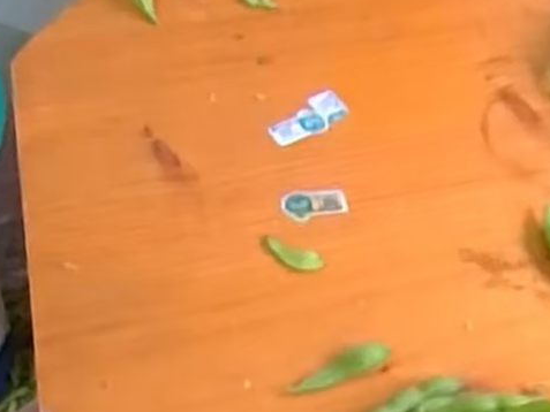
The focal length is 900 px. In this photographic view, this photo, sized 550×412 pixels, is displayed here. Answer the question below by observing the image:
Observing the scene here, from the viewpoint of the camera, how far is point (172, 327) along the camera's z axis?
441mm

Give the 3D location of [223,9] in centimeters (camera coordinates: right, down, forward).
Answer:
(-3.5, -13.1, 61.2)

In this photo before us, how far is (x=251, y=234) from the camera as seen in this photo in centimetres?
47.8

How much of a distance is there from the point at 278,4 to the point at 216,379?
290 millimetres

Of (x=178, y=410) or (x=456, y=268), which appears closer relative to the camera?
(x=178, y=410)

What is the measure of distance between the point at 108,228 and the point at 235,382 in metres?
0.123

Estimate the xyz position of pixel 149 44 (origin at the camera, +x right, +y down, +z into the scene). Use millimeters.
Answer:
(-82, -105, 590)

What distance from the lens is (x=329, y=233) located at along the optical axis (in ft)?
1.568

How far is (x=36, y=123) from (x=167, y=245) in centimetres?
12.5

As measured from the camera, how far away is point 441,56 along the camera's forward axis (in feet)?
1.894

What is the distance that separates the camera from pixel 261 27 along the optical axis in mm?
593

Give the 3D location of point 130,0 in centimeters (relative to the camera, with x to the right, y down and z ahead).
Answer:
(-9.8, -14.0, 61.6)

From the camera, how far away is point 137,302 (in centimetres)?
45.0

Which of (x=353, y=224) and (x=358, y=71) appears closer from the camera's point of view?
(x=353, y=224)

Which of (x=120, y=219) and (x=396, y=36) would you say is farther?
(x=396, y=36)

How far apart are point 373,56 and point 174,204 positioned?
0.170m

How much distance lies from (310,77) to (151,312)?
7.70 inches

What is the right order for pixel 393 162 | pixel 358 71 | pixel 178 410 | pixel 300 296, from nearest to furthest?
pixel 178 410
pixel 300 296
pixel 393 162
pixel 358 71

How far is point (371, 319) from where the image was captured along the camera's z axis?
1.453ft

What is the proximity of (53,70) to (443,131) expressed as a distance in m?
0.245

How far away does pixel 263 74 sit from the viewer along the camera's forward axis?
1.854ft

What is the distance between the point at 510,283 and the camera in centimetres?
45.7

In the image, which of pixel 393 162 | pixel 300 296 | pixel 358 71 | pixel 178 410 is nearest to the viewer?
pixel 178 410
